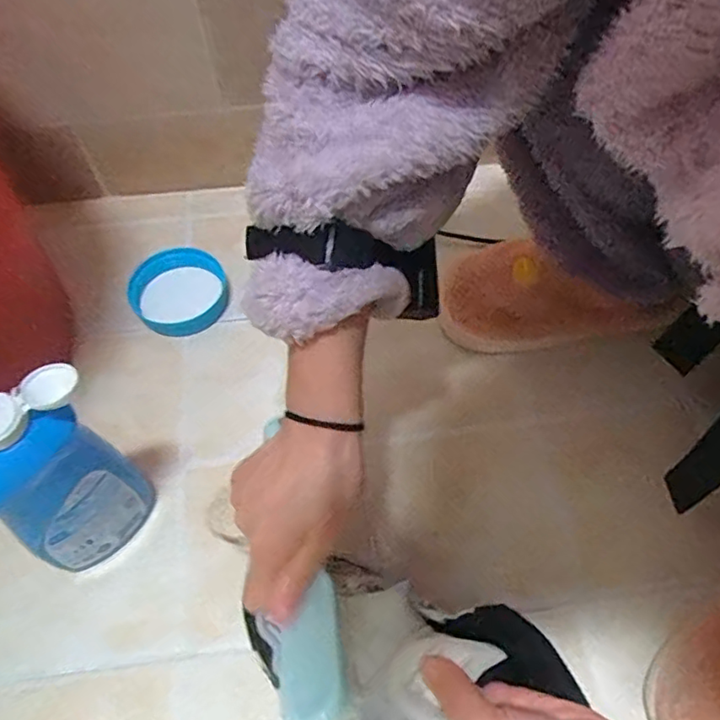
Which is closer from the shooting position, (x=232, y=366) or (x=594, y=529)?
(x=594, y=529)

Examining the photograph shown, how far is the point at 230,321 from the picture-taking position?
58.9 cm

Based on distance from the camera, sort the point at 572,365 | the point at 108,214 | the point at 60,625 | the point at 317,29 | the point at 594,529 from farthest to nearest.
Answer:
the point at 108,214, the point at 572,365, the point at 594,529, the point at 60,625, the point at 317,29

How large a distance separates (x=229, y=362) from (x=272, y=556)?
0.281 metres

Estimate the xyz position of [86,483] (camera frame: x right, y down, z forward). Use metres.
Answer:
(-0.183, 0.083, 0.391)

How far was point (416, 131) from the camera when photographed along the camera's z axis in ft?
0.932

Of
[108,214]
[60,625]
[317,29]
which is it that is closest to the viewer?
[317,29]

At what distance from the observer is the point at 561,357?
54.0 cm

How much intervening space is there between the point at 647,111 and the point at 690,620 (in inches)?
14.36

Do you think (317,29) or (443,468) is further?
(443,468)

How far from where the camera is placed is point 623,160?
24.0 cm

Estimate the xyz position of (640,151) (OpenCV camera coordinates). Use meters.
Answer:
(0.112, -0.083, 0.232)

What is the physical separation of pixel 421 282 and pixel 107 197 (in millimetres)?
468

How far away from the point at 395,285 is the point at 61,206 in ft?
1.627

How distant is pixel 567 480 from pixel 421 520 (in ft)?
0.436

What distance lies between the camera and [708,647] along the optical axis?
15.28 inches

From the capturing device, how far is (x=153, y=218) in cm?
66.9

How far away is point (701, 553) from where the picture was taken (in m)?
0.456

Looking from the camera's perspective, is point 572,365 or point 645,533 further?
point 572,365

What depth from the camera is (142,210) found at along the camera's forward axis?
0.676m

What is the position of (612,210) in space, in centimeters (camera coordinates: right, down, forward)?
(17.1, -10.1, 39.5)

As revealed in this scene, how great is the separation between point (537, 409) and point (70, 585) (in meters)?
0.414

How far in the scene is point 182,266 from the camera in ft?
2.023
